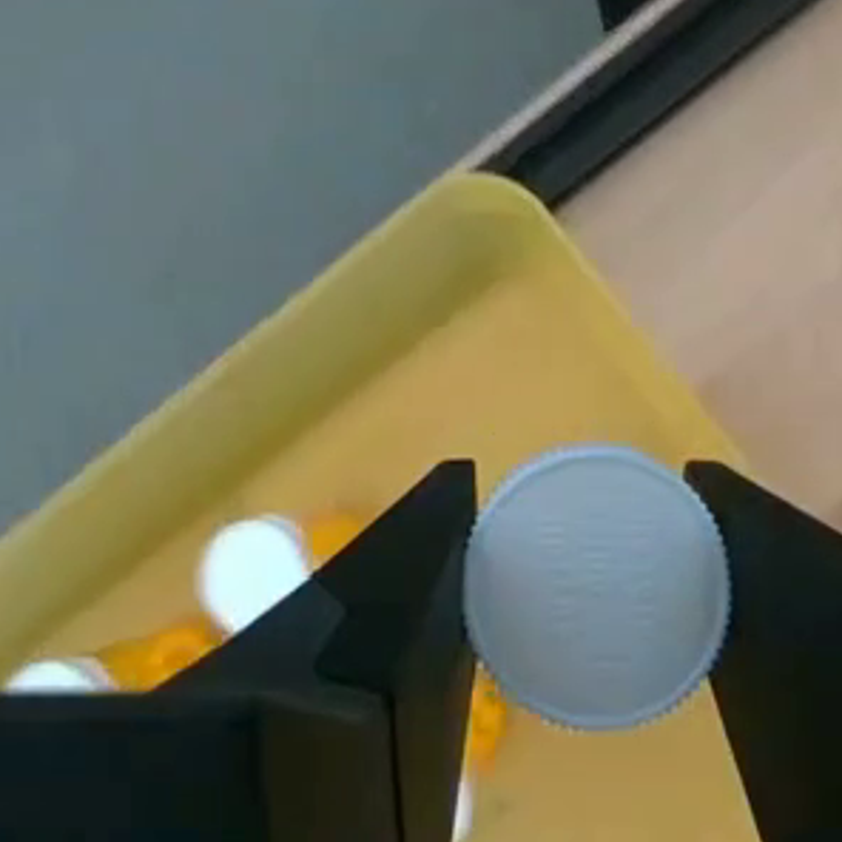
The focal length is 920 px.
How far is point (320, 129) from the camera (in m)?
1.179
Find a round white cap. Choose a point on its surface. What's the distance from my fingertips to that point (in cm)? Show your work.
Where the fingertips would meet: at (587, 508), depth ≈ 11.0 cm
Round white cap: at (598, 561), depth ≈ 8.9 cm
Forward = object depth - fingertip depth = 8.9 - 11.0 = -2.1 cm
Right of the fingertips ≈ -0.1 cm
Down from the fingertips ≈ 0.2 cm
Distance = √(forward² + right² + down²) = √((-2.1)² + (-0.1)² + 0.2²) = 2.1 cm
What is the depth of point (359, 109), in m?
1.170
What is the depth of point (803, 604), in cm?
7.4
